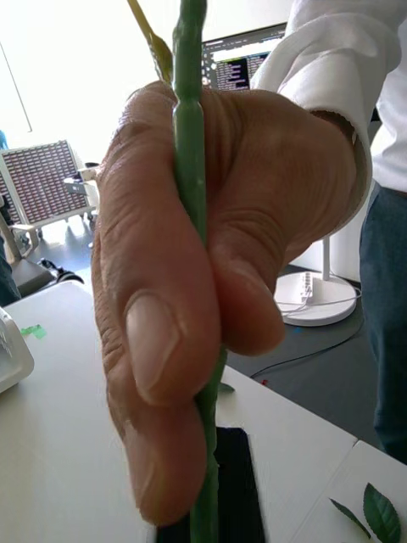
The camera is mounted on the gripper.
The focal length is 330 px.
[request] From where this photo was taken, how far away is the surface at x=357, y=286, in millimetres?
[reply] approx. 2043 millimetres
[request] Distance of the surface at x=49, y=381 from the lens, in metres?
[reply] approx. 0.617 metres
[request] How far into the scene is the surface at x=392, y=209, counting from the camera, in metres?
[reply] approx. 0.497 metres
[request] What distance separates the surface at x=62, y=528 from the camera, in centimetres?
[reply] approx. 38.3 centimetres
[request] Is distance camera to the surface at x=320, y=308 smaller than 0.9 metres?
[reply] no
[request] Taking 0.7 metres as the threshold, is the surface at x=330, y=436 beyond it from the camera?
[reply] no
